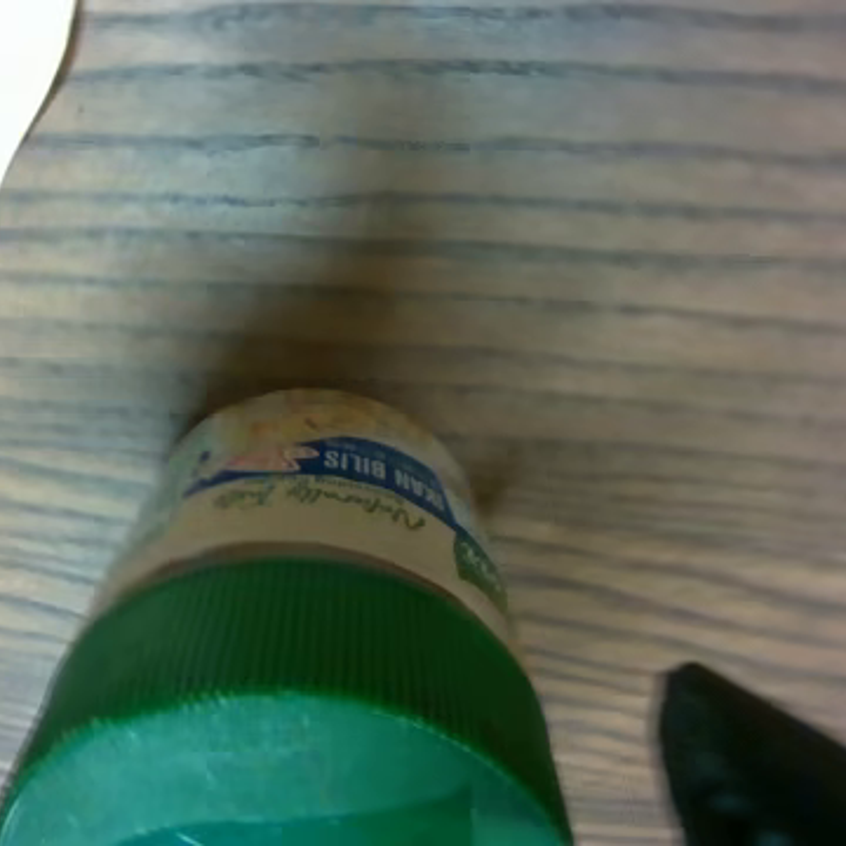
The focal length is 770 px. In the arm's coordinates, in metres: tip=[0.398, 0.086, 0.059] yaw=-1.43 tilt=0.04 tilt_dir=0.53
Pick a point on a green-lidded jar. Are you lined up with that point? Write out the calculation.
Green-lidded jar: pixel (297, 703)
Going straight down, the gripper lands at: (311, 700)
Error right in the picture ≈ 0.000 m
Error up in the picture ≈ 0.011 m
Picture right, in the arm's axes = (cos(yaw), sin(yaw)) = (cos(-1.43), sin(-1.43)) = (0.140, -0.990)
Picture up, in the arm's axes = (-sin(yaw), cos(yaw)) = (0.990, 0.140)
Move = error right * picture right + error up * picture up = 0.000 * (0.140, -0.990) + 0.011 * (0.990, 0.140) = (0.011, 0.002) m
Goal = tip + move = (0.398, 0.086) + (0.011, 0.002) = (0.409, 0.088) m
Distance to move = sqrt(0.011^2 + 0.002^2) = 0.011 m
Lined up (within 0.02 m)? 0.011 < 0.02, so yes
